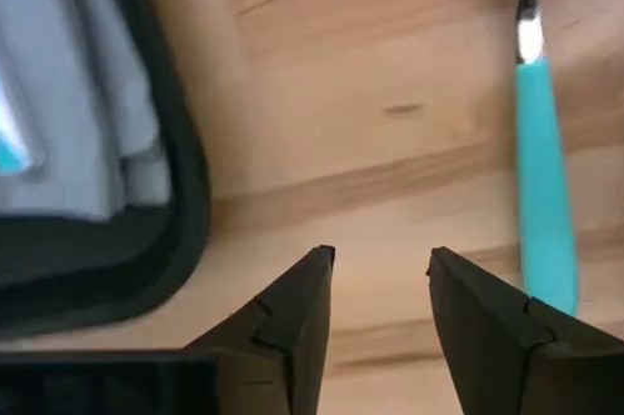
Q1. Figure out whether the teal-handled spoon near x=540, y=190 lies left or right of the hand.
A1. right

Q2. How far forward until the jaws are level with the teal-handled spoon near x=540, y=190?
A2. 37 mm

